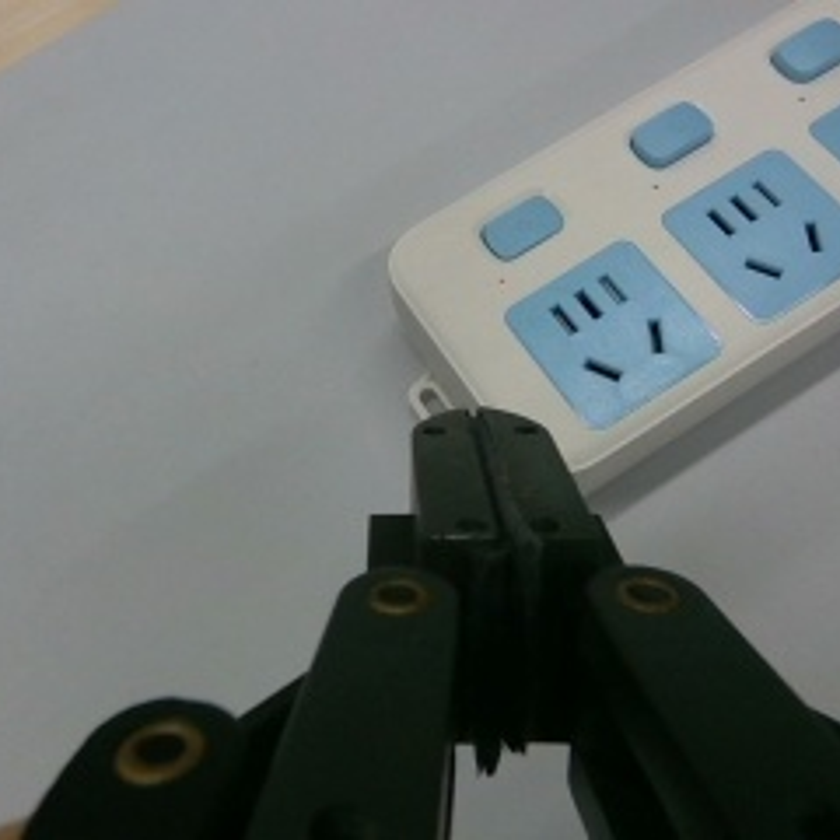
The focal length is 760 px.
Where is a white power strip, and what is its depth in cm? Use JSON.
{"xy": [666, 253], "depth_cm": 16.8}
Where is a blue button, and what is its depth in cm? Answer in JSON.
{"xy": [673, 131], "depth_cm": 17.7}
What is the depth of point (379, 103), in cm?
23.3
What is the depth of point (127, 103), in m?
0.246
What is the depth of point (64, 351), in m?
0.215
